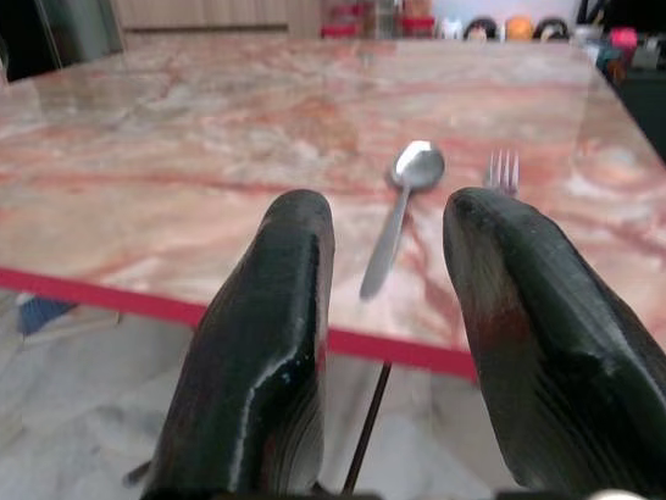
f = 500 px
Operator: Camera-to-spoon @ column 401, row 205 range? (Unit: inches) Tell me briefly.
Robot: 13.4 inches, roughly.
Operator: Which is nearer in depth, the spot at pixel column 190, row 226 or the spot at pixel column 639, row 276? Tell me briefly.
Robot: I'd say the spot at pixel column 639, row 276.
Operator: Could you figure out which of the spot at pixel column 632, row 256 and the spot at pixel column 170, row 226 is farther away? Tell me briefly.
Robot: The spot at pixel column 170, row 226 is further away.
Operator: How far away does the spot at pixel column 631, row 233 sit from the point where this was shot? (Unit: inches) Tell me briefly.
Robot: About 12.1 inches from the camera.
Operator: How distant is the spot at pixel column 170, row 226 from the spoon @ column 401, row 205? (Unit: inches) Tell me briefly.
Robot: Just about 6.5 inches.
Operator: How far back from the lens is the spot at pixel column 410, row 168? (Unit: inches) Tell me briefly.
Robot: Somewhere near 14.6 inches.
